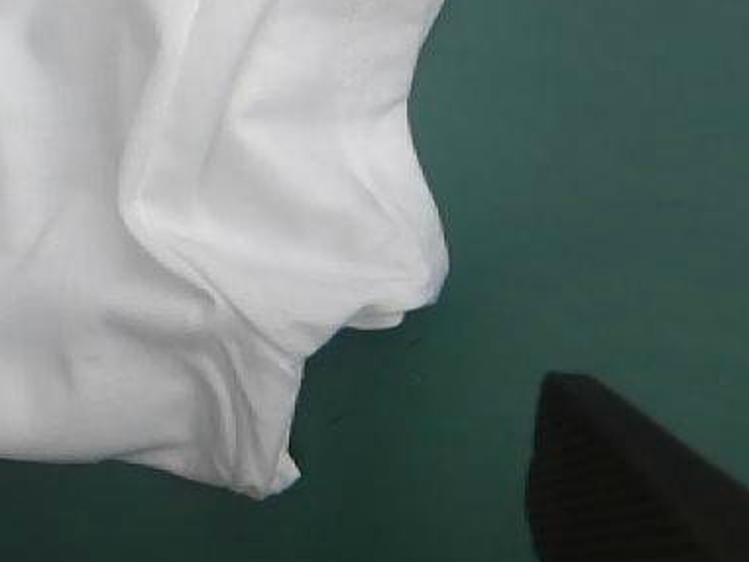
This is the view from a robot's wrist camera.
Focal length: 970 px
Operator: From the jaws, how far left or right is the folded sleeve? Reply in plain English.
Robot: 1.5 cm to the right, approximately.
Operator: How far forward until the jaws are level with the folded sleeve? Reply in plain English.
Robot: It's 15.3 cm.
